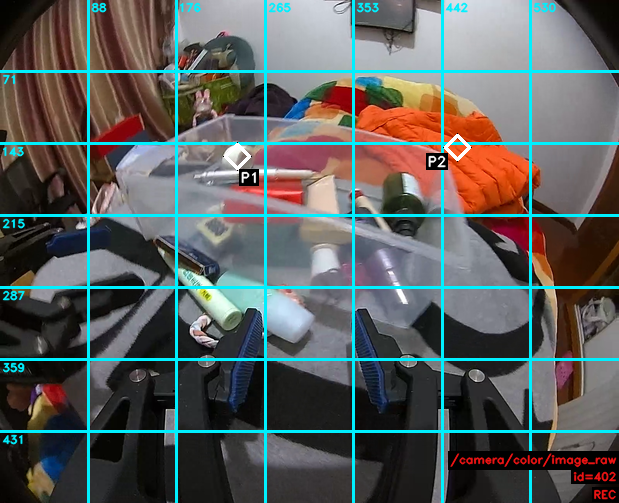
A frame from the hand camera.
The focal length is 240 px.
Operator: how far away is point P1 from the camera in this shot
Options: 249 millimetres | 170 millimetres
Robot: 249 millimetres
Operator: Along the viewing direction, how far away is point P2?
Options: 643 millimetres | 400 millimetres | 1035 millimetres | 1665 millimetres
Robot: 400 millimetres
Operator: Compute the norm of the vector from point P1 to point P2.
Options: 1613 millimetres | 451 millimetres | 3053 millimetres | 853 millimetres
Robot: 451 millimetres
